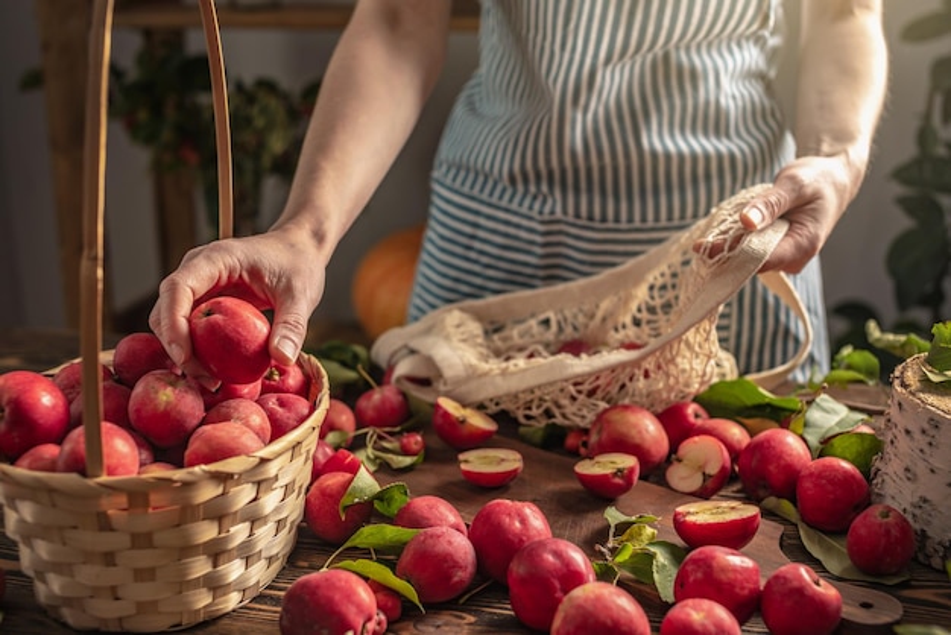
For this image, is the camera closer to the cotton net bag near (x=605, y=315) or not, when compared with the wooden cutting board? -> Nope
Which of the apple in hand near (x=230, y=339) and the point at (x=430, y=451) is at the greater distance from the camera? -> The point at (x=430, y=451)
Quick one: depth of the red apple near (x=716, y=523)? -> 1.130 m
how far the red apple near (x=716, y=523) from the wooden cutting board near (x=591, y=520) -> 0.105 m
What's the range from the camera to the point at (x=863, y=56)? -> 1.443 m
